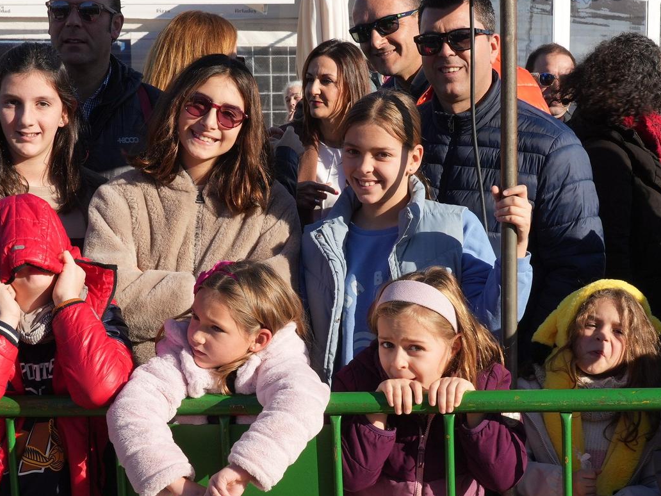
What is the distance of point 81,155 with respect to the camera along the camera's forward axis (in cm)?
391

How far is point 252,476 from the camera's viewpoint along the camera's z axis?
2.77m

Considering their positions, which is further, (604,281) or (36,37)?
(36,37)

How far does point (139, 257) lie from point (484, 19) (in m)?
1.52

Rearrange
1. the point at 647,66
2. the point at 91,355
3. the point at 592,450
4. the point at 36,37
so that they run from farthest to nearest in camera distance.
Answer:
the point at 36,37 → the point at 647,66 → the point at 592,450 → the point at 91,355

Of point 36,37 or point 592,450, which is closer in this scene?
point 592,450

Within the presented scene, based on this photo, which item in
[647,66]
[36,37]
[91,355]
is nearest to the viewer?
[91,355]

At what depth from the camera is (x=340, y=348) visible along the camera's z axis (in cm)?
353

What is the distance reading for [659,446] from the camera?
10.6ft

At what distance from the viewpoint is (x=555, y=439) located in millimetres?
3424

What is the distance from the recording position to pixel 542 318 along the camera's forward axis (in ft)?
12.8

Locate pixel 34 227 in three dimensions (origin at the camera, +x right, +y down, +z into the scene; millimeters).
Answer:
(-735, -52, 2976)

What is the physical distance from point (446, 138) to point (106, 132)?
127 cm

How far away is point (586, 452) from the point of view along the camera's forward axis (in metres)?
3.44

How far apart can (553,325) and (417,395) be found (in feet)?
2.88

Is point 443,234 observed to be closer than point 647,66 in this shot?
Yes

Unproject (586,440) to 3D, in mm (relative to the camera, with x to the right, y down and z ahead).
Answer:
(737, 555, 3443)

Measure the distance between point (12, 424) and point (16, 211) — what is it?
53cm

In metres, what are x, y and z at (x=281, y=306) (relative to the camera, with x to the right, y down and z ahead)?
(-0.13, 0.15, 3.05)

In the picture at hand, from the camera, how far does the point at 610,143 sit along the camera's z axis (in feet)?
14.2

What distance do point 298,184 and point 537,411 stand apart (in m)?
1.49

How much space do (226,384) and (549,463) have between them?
99 centimetres

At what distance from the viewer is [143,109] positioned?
14.7ft
